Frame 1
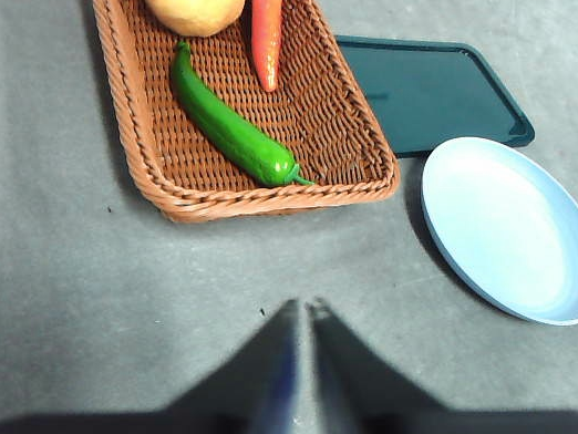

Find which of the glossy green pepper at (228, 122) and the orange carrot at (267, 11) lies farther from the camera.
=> orange carrot
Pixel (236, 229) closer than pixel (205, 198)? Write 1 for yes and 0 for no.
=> 0
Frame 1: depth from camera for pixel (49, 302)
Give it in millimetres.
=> 294
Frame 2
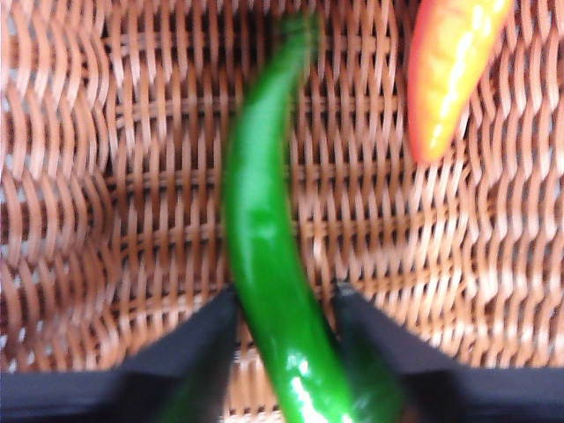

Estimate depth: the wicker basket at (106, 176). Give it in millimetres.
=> 136
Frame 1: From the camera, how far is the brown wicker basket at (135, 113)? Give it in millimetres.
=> 322
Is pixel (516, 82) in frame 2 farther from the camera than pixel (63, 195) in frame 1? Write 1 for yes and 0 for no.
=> 0
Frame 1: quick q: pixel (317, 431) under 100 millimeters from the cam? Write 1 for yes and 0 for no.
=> 0
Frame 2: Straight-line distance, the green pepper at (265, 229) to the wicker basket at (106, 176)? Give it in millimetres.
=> 61
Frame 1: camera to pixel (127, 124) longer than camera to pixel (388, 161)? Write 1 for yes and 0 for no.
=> 0
